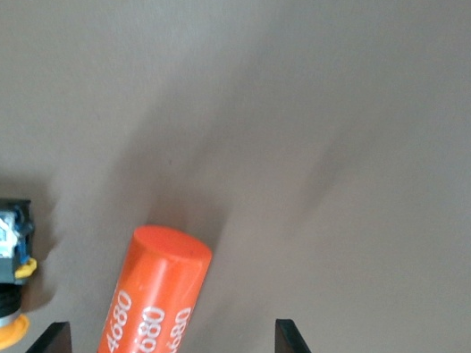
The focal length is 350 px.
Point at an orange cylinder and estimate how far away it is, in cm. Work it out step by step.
Pixel: (167, 261)
Edges: (113, 295), (188, 321)
Apparent size = sqrt((188 - 113)^2 + (321 - 295)^2) = 79 px
Physical size: about 4.3 cm
Distance = focal length * physical size / apparent size = 350 * 4.3 / 79 = 19.1 cm
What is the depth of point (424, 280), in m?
0.248
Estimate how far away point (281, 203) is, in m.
0.219
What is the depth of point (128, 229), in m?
0.209
